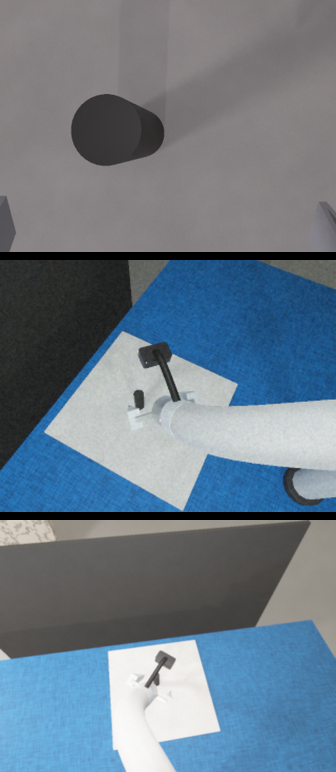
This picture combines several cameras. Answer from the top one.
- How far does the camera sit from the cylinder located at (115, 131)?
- About 13.9 centimetres
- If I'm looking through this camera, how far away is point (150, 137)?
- About 16.2 centimetres
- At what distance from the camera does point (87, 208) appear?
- About 21.0 centimetres
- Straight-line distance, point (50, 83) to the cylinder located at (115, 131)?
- About 9.1 centimetres
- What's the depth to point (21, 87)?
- About 21.6 centimetres
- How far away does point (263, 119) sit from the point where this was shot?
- About 20.2 centimetres
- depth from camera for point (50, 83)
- About 21.4 centimetres
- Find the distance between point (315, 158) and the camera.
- About 19.9 centimetres
